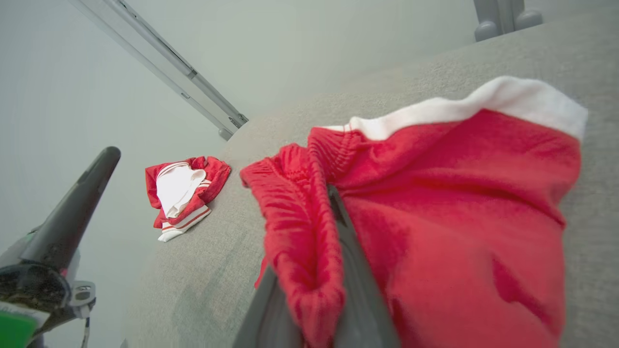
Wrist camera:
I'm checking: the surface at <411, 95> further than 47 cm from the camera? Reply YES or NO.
NO
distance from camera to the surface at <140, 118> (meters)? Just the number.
0.884
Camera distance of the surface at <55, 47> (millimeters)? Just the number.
708
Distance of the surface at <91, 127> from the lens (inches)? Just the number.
30.8
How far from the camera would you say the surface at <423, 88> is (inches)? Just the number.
9.6
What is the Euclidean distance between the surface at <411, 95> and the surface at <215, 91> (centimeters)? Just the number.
101.1
